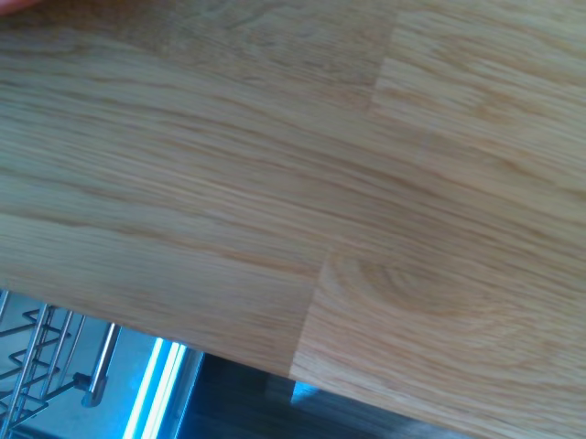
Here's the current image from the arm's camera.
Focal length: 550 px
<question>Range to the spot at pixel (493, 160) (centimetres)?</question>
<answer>20.5 centimetres.</answer>
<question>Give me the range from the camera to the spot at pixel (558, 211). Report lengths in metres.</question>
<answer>Approximately 0.206 metres.</answer>
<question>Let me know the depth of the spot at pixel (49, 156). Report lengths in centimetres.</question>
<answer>Around 20.8 centimetres.</answer>
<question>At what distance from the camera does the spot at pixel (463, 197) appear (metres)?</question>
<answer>It's 0.206 metres away.</answer>
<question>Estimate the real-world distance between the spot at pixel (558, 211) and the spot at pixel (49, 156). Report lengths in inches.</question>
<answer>Close to 7.5 inches.</answer>
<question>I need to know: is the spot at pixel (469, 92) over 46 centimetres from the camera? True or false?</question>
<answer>False</answer>
